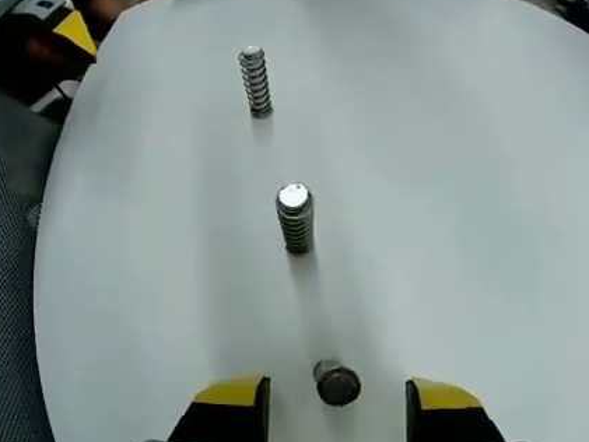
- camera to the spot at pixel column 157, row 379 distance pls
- about 141 mm
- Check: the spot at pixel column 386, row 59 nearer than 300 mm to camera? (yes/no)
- yes
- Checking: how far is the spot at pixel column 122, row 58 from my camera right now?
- about 273 mm
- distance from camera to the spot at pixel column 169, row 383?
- about 140 mm
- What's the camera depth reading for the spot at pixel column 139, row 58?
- about 267 mm
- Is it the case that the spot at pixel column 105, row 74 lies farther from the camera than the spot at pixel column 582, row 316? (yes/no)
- yes
